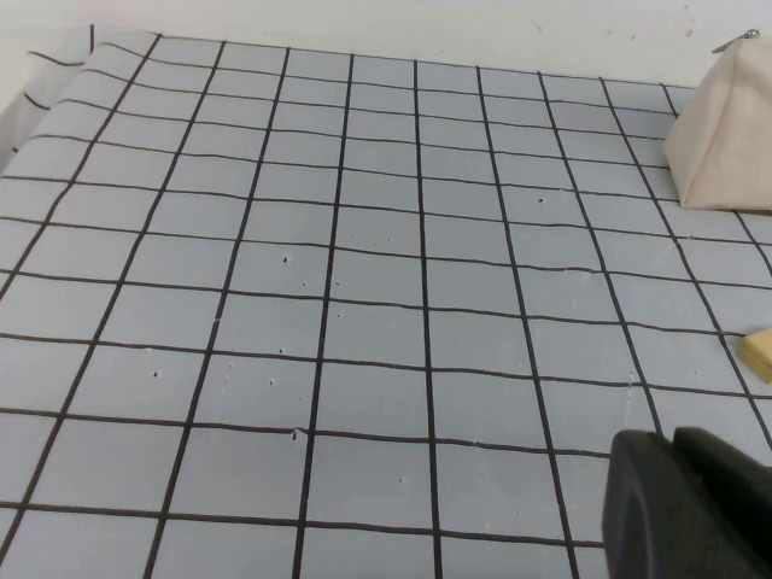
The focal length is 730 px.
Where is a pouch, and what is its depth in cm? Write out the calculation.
Position in the image: (724, 145)
Endpoints: (717, 59), (717, 209)
Apparent span = 209 - 59 = 150 px
True span ≈ 8.7 cm
Distance = focal length * true span / apparent span = 730 * 8.7 / 150 = 42.3 cm
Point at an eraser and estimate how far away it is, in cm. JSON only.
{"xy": [758, 354], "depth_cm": 34.8}
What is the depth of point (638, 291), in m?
0.38
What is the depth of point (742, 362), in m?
0.35
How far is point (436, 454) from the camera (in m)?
0.29
